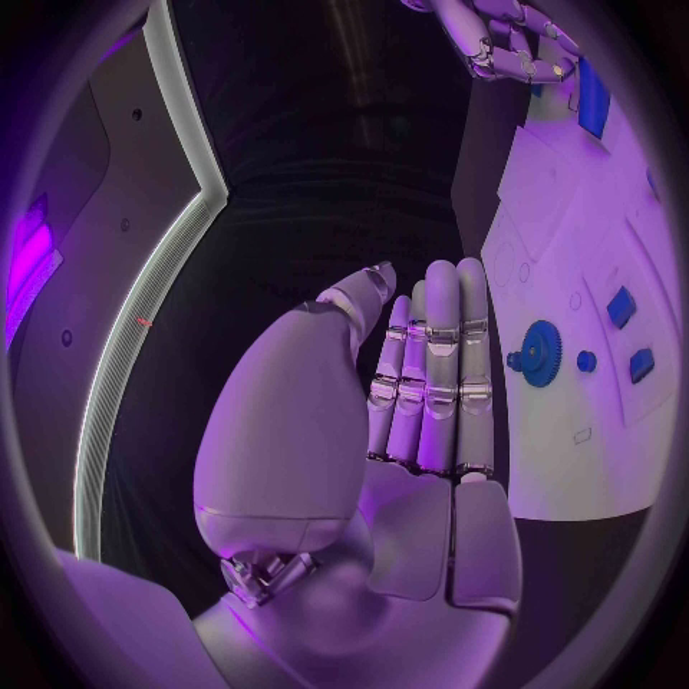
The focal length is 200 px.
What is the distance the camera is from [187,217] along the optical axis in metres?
1.111

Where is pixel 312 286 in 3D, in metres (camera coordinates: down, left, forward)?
(-0.211, 0.156, 0.850)

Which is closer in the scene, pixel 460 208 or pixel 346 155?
pixel 460 208

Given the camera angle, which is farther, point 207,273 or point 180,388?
point 207,273

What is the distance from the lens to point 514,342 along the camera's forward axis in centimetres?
21.2

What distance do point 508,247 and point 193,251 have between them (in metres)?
1.788

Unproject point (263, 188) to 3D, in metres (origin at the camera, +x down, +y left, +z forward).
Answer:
(-0.940, 0.626, 1.200)

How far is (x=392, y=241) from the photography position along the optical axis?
866 millimetres

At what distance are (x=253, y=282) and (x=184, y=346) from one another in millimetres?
516

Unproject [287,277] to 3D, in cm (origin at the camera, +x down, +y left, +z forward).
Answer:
(-26.0, 28.4, 88.9)

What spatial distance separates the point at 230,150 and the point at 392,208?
1402 mm

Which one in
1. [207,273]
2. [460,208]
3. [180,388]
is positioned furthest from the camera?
[207,273]

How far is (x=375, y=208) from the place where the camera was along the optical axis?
0.946m

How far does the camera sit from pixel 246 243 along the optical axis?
1.039m

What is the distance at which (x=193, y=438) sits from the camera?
694 mm

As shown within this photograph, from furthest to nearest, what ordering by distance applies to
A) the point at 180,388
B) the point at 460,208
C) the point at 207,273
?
the point at 207,273 → the point at 180,388 → the point at 460,208

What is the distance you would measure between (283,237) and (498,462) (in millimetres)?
1145

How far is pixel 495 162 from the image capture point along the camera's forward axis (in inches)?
9.70

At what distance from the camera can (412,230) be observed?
0.874 meters

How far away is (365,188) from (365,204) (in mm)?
121

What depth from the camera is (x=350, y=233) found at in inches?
36.03

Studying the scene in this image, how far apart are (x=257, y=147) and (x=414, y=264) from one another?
52.17 inches

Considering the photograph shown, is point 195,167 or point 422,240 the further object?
point 195,167
